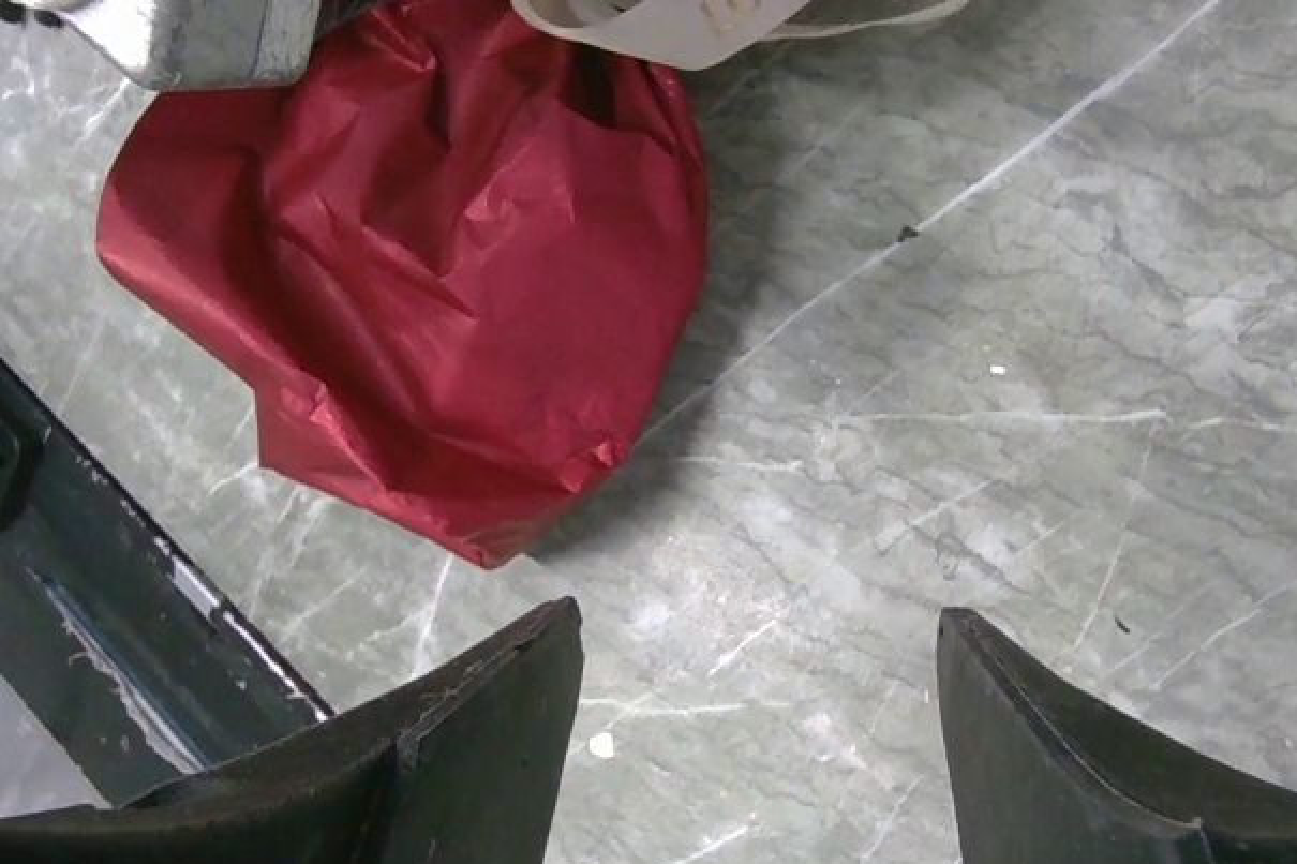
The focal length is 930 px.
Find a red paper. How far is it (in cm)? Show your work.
Pixel: (408, 226)
Opposite edges: (142, 119), (666, 360)
Size in the image = sqrt((666 - 142)^2 + (360 - 119)^2) = 577 px
True size ≈ 16.1 cm
Depth = focal length * true size / size in the image = 930 * 16.1 / 577 = 25.9 cm
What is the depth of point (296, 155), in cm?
27.3
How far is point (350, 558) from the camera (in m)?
0.364
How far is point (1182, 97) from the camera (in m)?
0.249
